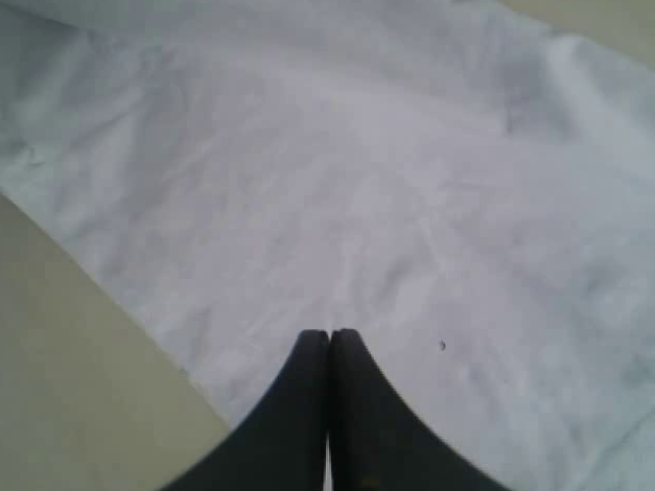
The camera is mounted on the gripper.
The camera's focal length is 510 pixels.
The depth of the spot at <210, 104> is 233 millimetres.
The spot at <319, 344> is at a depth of 107 millimetres.
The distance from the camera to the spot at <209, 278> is 231 millimetres.
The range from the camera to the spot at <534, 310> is 211 millimetres.
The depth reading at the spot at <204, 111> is 231 millimetres.
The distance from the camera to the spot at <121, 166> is 229 millimetres.
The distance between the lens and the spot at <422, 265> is 220 millimetres.
